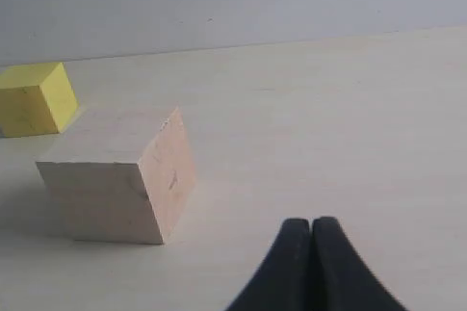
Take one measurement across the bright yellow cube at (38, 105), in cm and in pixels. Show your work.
True size: about 7.9 cm
Edges: (38, 64), (38, 134)
Size in pixels = 134 - 64 = 70 px
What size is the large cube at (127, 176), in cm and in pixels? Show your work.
True size: about 11.2 cm
Edges: (42, 176), (194, 176)
Size in pixels = 194 - 42 = 152 px
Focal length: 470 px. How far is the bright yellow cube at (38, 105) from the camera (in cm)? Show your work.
Depth = focal length * true size / size in pixels = 470 * 7.9 / 70 = 53.0 cm
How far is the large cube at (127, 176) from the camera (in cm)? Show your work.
Depth = focal length * true size / size in pixels = 470 * 11.2 / 152 = 34.6 cm
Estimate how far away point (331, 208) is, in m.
0.371
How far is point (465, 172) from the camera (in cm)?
39.6
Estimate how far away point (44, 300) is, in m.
0.317
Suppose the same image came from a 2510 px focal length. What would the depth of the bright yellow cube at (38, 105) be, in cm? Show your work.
Depth = focal length * true size / size in pixels = 2510 * 7.9 / 70 = 283.3 cm
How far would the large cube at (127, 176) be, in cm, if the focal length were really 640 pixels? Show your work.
Depth = focal length * true size / size in pixels = 640 * 11.2 / 152 = 47.2 cm
